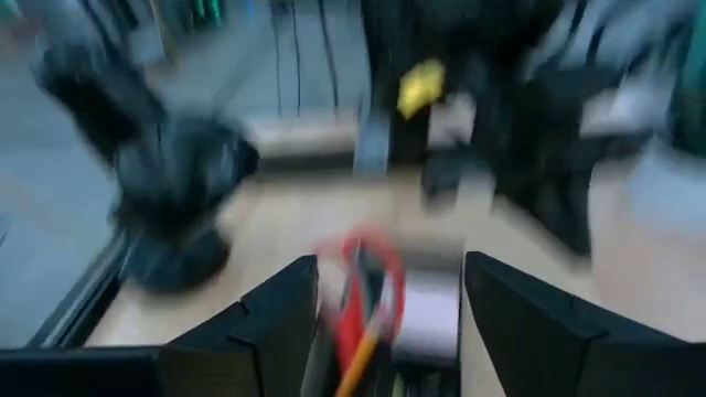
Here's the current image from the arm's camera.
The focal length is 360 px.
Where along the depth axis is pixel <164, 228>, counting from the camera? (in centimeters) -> 29.8
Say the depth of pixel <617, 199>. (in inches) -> 15.5
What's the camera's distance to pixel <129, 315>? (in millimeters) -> 397
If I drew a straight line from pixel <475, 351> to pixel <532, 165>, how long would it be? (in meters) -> 0.168
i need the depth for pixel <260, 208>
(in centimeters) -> 48.2
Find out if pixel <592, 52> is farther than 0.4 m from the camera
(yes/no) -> No.
